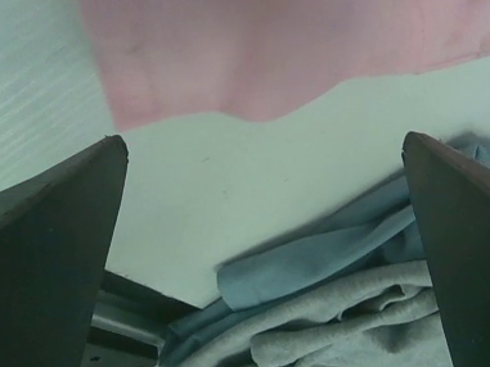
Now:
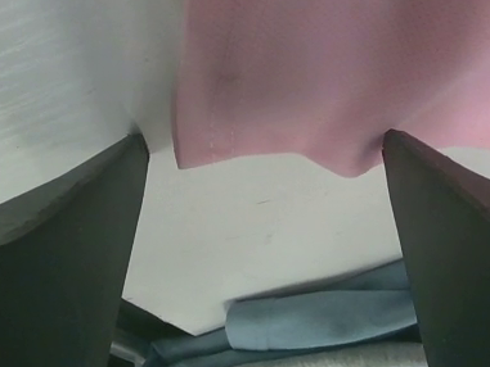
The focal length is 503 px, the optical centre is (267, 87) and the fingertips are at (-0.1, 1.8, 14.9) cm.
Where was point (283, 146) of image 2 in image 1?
[199, 105]
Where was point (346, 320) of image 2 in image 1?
[316, 259]
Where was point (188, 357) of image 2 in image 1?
[199, 328]
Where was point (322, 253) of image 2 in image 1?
[280, 202]
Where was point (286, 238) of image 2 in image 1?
[240, 192]
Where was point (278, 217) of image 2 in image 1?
[225, 172]
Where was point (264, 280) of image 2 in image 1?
[242, 238]
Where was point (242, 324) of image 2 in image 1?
[230, 282]
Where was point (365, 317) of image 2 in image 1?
[332, 253]
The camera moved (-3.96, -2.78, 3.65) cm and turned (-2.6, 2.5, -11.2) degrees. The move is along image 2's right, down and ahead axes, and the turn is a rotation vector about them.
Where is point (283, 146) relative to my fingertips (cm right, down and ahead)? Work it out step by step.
Match in image 1: (199, 105)
Lens distortion: small
With the camera's turn undone = (199, 105) rotated by (2.6, -2.5, 11.2) degrees = (177, 67)
Shift in x = 177 − 283 = -106 px
Pixels from centre = 177 − 267 = -90 px
Depth = (focal length × move right − pixels from centre × move ahead) ÷ shift = (503 × (-3.96) − (-90) × 3.65) ÷ (-106) = (-1991.88 − (-328.5)) ÷ (-106) = -1663.38 ÷ (-106) = 15.7 cm
Right of the camera = (x − centre x) × depth ÷ focal length = (283 − 267) × 15.7 ÷ 503 = 0.5 cm
Down from the camera = (y − centre y) × depth ÷ focal length = (146 − 87) × 15.7 ÷ 503 = 1.8 cm
Offset = (right, down, depth) − fingertips = (0.5, 1.8, 15.7) − (-0.1, 1.8, 14.9) = (0.6, 0.0, 0.8) cm
Between the fingers? yes
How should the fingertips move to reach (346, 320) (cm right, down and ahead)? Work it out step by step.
Match in image 1: (316, 259)
Lens distortion: small
With the camera's turn undone = (316, 259) rotated by (2.6, -2.5, 11.2) degrees = (262, 238)
Shift in x = 262 − 346 = -84 px
Pixels from centre = 262 − 267 = -5 px
Depth = (focal length × move right − pixels from centre × move ahead) ÷ shift = (503 × (-3.96) − (-5) × 3.65) ÷ (-84) = (-1991.88 − (-18.25)) ÷ (-84) = -1973.63 ÷ (-84) = 23.5 cm
Right of the camera = (x − centre x) × depth ÷ focal length = (346 − 267) × 23.5 ÷ 503 = 3.7 cm
Down from the camera = (y − centre y) × depth ÷ focal length = (320 − 87) × 23.5 ÷ 503 = 10.9 cm
Offset = (right, down, depth) − fingertips = (3.7, 10.9, 23.5) − (-0.1, 1.8, 14.9) = (3.8, 9.1, 8.6) cm
Between the fingers? no
